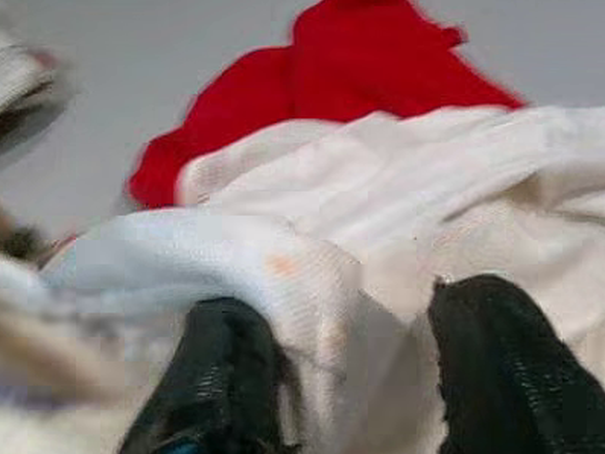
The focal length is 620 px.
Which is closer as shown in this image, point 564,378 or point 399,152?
point 564,378

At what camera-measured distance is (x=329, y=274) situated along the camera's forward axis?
90mm

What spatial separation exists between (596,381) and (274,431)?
0.124 ft

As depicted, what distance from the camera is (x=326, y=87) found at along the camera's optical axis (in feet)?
1.47

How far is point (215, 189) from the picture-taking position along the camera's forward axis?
343mm

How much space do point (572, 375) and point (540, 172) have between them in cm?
21.9

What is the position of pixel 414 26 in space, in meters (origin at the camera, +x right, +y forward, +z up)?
(0.092, 0.507, 0.164)

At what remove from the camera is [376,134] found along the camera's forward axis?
1.095 feet

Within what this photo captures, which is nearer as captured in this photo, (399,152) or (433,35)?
(399,152)

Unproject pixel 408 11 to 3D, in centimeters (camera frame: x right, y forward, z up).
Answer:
(9.0, 52.7, 18.3)

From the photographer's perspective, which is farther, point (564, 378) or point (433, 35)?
point (433, 35)

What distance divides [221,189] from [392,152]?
0.09 metres

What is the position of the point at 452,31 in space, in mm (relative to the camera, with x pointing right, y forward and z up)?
(127, 522, 166)

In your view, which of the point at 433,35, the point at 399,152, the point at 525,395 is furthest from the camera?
the point at 433,35

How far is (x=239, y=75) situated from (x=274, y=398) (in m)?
0.46

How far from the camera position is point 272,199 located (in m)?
0.31

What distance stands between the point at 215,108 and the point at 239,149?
0.444ft

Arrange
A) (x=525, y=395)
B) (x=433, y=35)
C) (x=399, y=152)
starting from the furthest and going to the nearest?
(x=433, y=35)
(x=399, y=152)
(x=525, y=395)

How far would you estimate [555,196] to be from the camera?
10.76 inches

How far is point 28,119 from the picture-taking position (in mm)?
565

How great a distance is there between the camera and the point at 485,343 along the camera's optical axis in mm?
76

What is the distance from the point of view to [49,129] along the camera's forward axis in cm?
53.7
